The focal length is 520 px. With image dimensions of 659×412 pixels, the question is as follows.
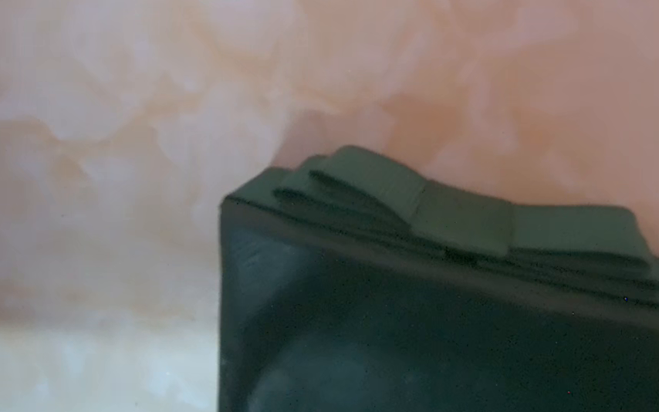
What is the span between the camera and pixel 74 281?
136mm

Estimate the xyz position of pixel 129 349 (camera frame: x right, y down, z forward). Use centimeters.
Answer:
(-4.5, 3.1, 13.8)

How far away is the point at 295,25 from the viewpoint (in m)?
0.098

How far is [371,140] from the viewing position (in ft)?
0.328

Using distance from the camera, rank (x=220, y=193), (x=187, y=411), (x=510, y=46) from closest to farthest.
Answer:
1. (x=510, y=46)
2. (x=220, y=193)
3. (x=187, y=411)

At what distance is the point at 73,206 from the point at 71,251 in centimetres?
1.1

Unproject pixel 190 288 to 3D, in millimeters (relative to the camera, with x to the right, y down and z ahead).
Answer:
(-29, 17, 126)

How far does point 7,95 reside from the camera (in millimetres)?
125

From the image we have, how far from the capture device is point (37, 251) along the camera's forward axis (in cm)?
13.7

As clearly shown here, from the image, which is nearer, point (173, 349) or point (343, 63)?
point (343, 63)

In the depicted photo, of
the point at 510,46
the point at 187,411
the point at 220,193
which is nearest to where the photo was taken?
the point at 510,46

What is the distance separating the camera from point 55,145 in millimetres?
125

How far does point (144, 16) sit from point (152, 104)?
0.053 feet

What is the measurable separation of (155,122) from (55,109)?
0.075 feet

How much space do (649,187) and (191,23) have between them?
9.1cm

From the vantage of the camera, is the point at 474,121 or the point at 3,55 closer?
the point at 474,121

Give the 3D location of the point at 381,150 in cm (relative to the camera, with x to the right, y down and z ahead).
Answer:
(1.1, -1.0, 10.0)

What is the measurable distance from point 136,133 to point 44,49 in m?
0.024

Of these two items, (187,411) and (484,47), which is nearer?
(484,47)

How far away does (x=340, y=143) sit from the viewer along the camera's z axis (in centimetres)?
10.3

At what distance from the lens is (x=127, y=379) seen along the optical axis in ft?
0.463

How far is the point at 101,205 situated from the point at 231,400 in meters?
0.055

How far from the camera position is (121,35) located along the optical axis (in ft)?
0.365
